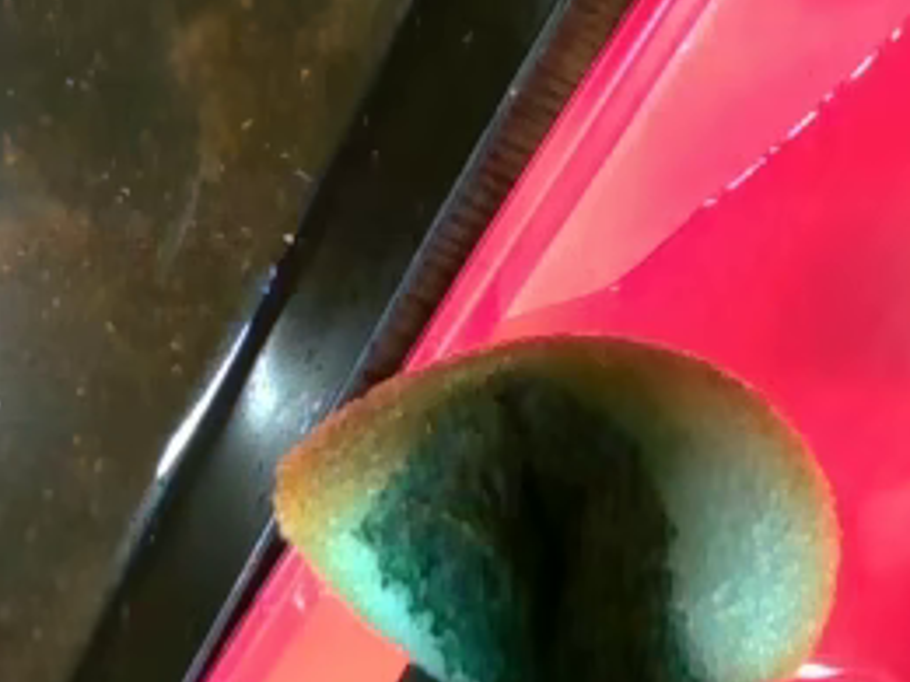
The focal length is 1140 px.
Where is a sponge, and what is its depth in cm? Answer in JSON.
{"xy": [561, 522], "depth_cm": 7.4}
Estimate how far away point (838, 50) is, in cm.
16.6
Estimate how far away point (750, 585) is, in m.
0.077
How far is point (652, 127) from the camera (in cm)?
16.5
